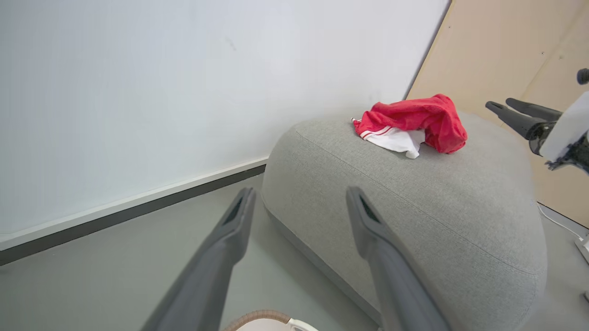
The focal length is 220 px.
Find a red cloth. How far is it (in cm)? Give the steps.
Pixel: (428, 114)
Edges: (371, 109), (464, 128)
Size in the image = √((464 − 371)² + (128 − 109)²) = 95 px
Actual size ≈ 19.5 cm
Distance from the camera = focal length × actual size ÷ size in the image = 220 × 19.5 ÷ 95 = 45.2 cm
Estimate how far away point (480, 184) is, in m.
0.407
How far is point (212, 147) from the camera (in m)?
0.668
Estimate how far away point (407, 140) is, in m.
0.446
